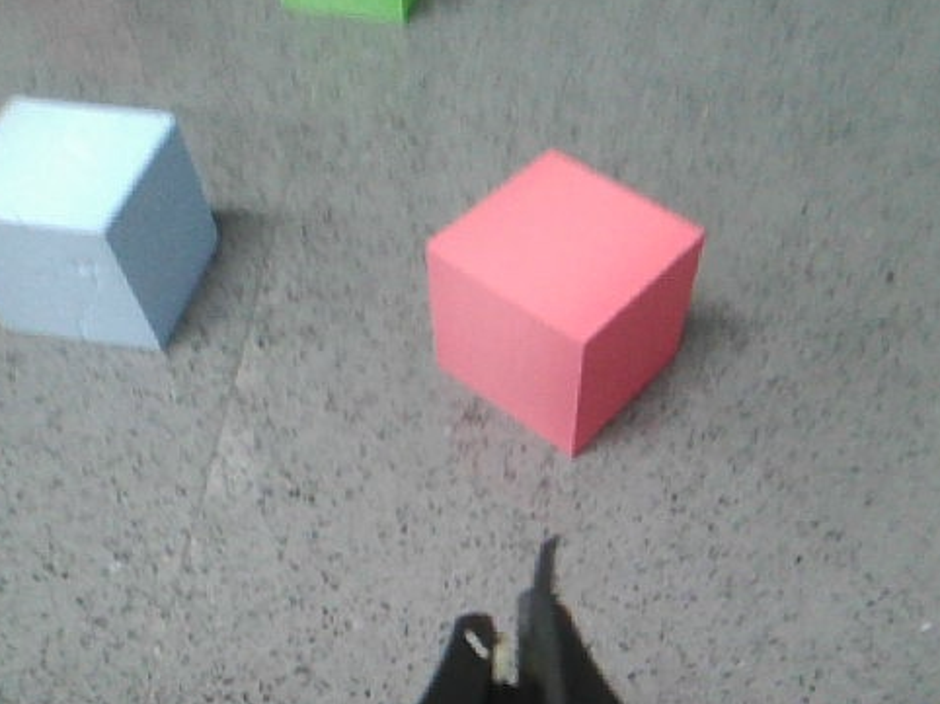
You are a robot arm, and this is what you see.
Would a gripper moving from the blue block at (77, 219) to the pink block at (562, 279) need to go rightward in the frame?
yes
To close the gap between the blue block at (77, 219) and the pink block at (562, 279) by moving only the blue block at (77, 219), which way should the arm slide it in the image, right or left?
right
